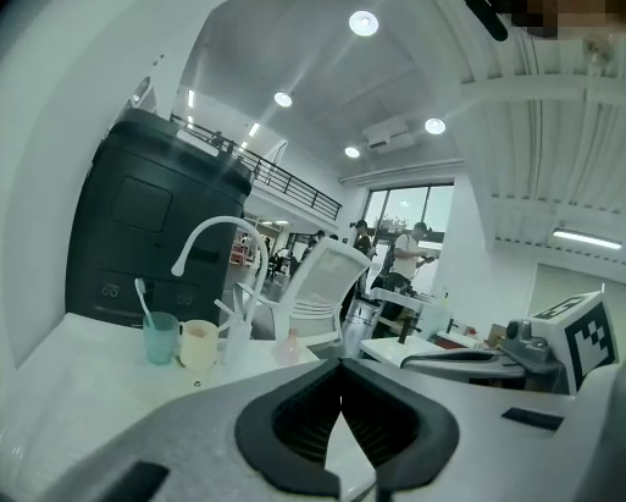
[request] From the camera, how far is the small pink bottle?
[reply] The depth is 0.51 m.
